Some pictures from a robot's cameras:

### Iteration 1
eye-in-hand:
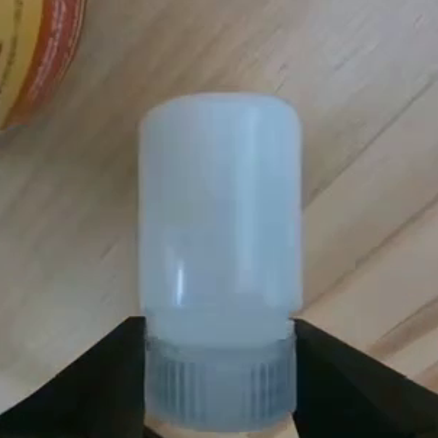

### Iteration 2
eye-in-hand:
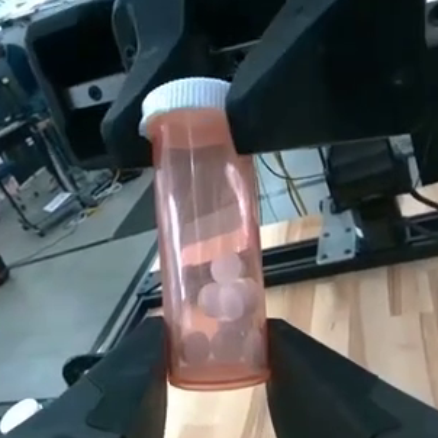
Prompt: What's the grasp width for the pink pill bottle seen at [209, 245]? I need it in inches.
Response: about 0.9 inches

